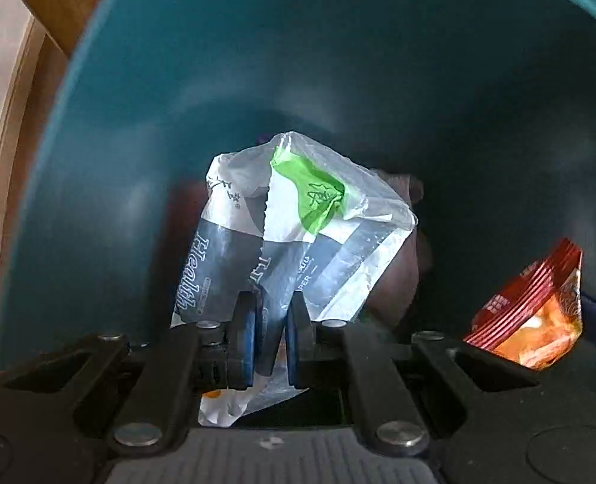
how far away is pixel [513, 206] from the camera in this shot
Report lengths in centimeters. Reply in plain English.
From the viewpoint of this photo, pixel [513, 206] is 23.2 cm away.
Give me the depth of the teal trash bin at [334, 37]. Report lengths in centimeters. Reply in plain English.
Seen from the camera, the teal trash bin at [334, 37] lies at a depth of 19.4 cm.
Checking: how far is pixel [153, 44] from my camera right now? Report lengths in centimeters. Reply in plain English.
The camera sees pixel [153, 44] at a depth of 15.0 cm.
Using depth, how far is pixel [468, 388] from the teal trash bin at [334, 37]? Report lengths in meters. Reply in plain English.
The teal trash bin at [334, 37] lies at a distance from pixel [468, 388] of about 0.172 m.
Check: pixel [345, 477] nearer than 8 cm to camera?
Yep
